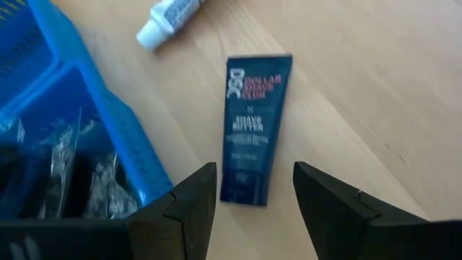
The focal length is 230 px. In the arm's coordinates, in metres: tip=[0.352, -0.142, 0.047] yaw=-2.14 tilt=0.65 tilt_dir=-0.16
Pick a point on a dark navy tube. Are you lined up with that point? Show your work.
Dark navy tube: at (254, 126)
Spot straight below the gripper: (261, 172)
Offset right in the image ≈ -0.004 m
Offset up in the image ≈ 0.027 m
Image right, in the arm's axes = (cos(yaw), sin(yaw)) = (cos(-2.14), sin(-2.14)) = (-0.539, -0.842)
Image up, in the arm's axes = (-sin(yaw), cos(yaw)) = (0.842, -0.539)
Move = offset right × image right + offset up × image up = -0.004 × (-0.539, -0.842) + 0.027 × (0.842, -0.539) = (0.025, -0.011) m
Target = tip + move = (0.352, -0.142) + (0.025, -0.011) = (0.377, -0.153) m
Distance to move = √(0.025² + (-0.011)²) = 0.027 m
Lined up (within 0.02 m)? 0.027 ≥ 0.02, so no
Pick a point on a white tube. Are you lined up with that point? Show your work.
White tube: at (167, 16)
Spot straight below the gripper: (261, 172)
Offset right in the image ≈ -0.064 m
Offset up in the image ≈ 0.112 m
Image right, in the arm's axes = (cos(yaw), sin(yaw)) = (cos(-2.14), sin(-2.14)) = (-0.539, -0.842)
Image up, in the arm's axes = (-sin(yaw), cos(yaw)) = (0.842, -0.539)
Move = offset right × image right + offset up × image up = -0.064 × (-0.539, -0.842) + 0.112 × (0.842, -0.539) = (0.129, -0.006) m
Target = tip + move = (0.352, -0.142) + (0.129, -0.006) = (0.481, -0.148) m
Distance to move = √(0.129² + (-0.006)²) = 0.129 m
Lined up (within 0.02 m)? 0.129 ≥ 0.02, so no
